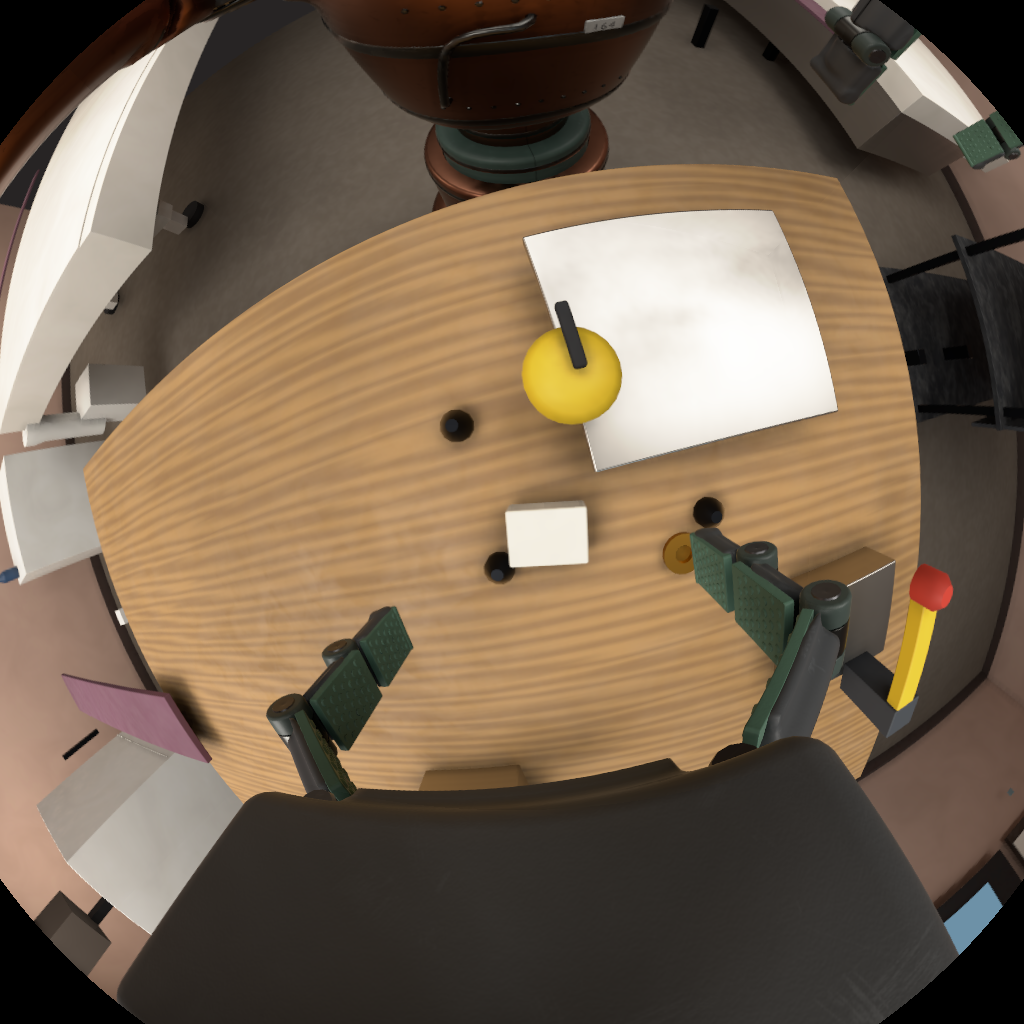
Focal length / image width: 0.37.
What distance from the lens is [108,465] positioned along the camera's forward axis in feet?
1.149

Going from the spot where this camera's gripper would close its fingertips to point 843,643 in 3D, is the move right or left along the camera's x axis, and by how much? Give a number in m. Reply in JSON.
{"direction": "right", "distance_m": 0.076}

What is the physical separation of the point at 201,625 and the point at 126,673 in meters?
2.602

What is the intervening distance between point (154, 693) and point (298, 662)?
1.256ft

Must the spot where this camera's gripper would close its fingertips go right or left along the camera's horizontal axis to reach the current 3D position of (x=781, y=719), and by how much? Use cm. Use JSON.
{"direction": "right", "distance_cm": 3.7}

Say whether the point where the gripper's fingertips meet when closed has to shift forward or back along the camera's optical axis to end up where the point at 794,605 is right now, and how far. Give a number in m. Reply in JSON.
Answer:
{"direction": "back", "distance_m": 0.078}

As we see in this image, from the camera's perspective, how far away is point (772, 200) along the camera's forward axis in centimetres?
21.7

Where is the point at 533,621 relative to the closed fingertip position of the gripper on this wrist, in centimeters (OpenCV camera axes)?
(0.5, 5.8, 15.8)

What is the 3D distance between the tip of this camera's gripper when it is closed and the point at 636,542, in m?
0.162

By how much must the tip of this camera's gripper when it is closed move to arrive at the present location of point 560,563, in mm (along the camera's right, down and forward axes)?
(22, 0, 116)

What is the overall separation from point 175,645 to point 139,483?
252mm

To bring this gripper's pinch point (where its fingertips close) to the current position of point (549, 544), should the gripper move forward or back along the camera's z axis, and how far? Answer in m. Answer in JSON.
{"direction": "forward", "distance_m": 0.113}

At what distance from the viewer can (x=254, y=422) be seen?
311mm

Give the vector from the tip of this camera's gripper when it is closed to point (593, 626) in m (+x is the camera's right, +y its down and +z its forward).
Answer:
(0.058, 0.063, 0.154)

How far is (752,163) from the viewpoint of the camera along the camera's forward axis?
769mm

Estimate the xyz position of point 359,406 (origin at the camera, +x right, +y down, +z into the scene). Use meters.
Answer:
(-0.130, -0.090, 0.299)

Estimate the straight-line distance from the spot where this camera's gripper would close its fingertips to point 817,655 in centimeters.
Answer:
11.6

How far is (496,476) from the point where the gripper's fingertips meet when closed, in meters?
0.153

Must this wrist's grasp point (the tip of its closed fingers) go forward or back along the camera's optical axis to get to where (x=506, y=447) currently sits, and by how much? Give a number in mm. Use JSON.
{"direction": "forward", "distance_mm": 130}

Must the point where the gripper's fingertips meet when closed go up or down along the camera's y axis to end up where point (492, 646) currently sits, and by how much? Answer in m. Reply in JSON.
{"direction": "down", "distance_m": 0.085}
